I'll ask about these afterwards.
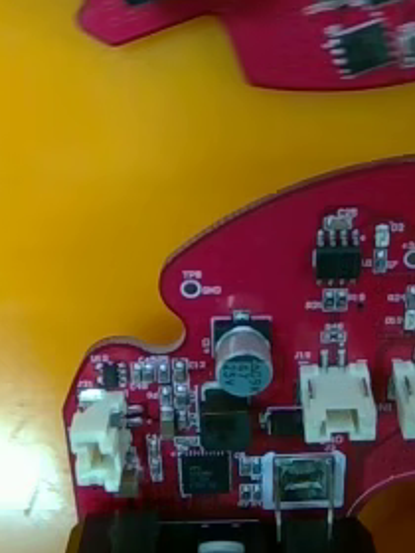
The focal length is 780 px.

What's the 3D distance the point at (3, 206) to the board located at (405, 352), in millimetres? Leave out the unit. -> 55
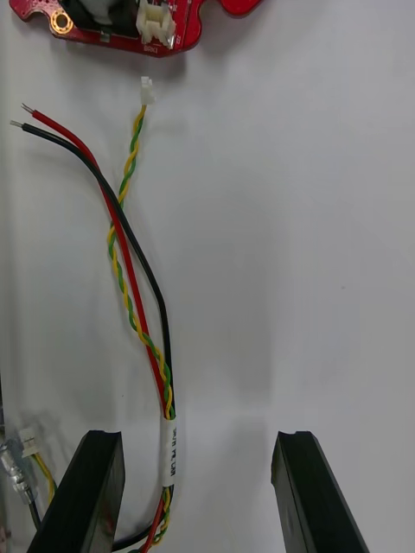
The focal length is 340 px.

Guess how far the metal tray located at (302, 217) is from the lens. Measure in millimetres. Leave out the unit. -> 110
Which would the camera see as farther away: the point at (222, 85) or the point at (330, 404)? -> point at (330, 404)
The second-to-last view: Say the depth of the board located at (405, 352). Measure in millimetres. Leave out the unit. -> 97
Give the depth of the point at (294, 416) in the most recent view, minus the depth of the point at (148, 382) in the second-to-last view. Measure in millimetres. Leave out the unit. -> 22
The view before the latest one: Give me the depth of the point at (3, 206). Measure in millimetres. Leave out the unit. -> 102
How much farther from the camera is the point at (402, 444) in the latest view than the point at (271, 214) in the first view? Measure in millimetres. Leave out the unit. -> 41
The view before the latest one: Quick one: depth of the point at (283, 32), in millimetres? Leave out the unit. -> 89
